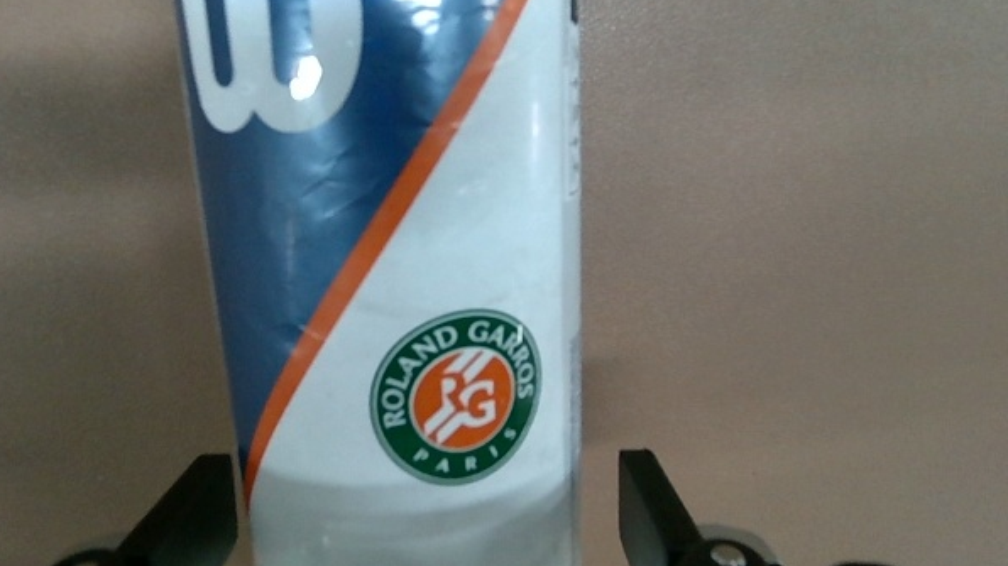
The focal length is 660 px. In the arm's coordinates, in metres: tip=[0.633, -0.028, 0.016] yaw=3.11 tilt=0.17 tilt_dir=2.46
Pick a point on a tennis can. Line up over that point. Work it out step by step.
Tennis can: pixel (398, 240)
Where the gripper would land: (427, 463)
Offset right in the image ~ -0.006 m
Offset up in the image ~ 0.070 m
Image right, in the arm's axes = (cos(yaw), sin(yaw)) = (cos(3.11), sin(3.11)) = (-1.000, 0.032)
Image up, in the arm's axes = (-sin(yaw), cos(yaw)) = (-0.032, -1.000)
Move = offset right * image right + offset up * image up = -0.006 * (-1.000, 0.032) + 0.070 * (-0.032, -1.000) = (0.004, -0.070) m
Target = tip + move = (0.633, -0.028) + (0.004, -0.070) = (0.637, -0.098) m
Length of the move = sqrt(0.004**2 + (-0.070)**2) = 0.070 m
Lined up to begin with (within 0.02 m)? 0.070 >= 0.02, so no
